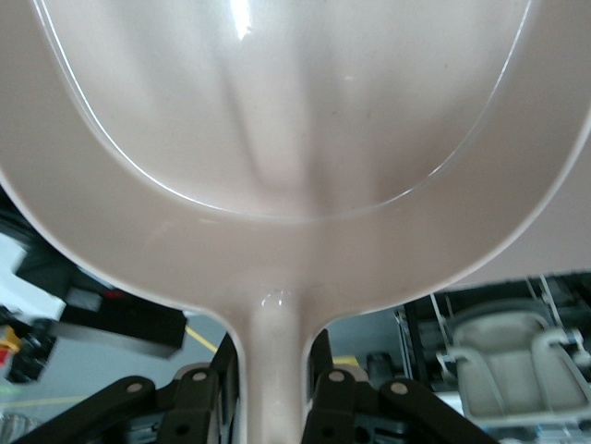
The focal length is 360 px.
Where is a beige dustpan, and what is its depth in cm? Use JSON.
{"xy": [296, 121], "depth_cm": 17.4}
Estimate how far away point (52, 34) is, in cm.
14.9
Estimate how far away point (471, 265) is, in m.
0.13
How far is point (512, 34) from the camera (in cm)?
14.6
